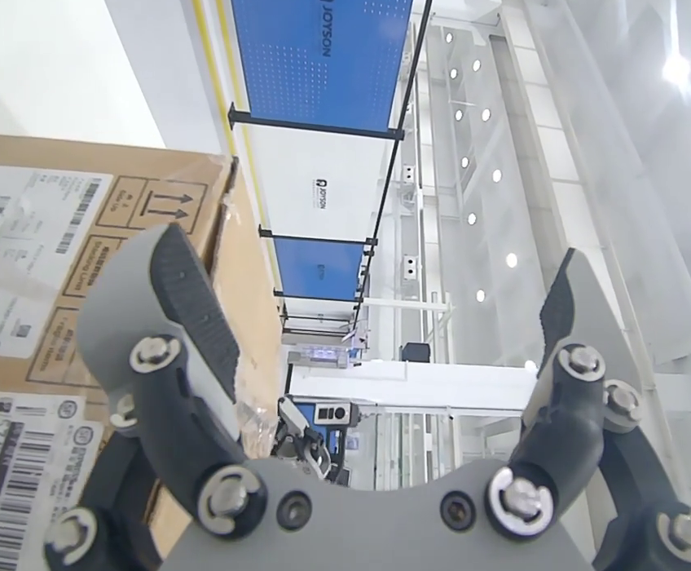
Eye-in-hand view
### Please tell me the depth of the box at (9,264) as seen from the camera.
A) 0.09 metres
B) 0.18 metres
B)

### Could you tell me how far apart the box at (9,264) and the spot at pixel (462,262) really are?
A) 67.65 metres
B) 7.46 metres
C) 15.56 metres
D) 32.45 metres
B)

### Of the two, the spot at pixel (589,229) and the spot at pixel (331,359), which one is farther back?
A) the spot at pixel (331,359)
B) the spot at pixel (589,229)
A)

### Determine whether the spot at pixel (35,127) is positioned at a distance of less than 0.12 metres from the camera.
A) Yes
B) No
B)

